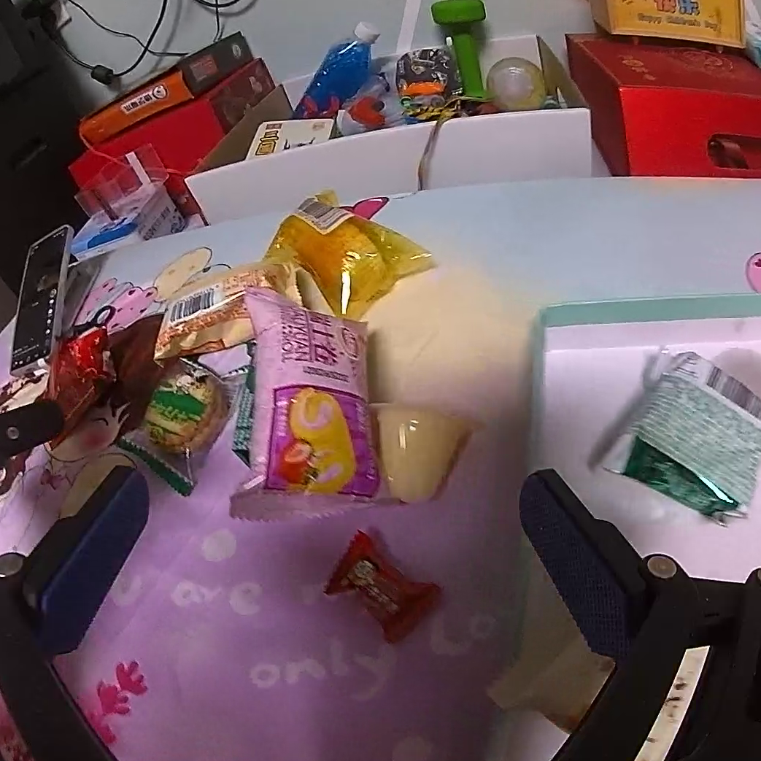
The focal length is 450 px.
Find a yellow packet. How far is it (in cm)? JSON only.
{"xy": [349, 255], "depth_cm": 25.9}
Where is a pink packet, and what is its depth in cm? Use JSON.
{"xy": [316, 400], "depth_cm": 17.0}
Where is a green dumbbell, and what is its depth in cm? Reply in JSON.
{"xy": [462, 36], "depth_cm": 47.7}
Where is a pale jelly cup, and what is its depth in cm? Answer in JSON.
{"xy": [418, 444], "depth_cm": 17.5}
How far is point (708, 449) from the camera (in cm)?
11.9
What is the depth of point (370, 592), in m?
0.15
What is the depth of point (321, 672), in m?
0.14
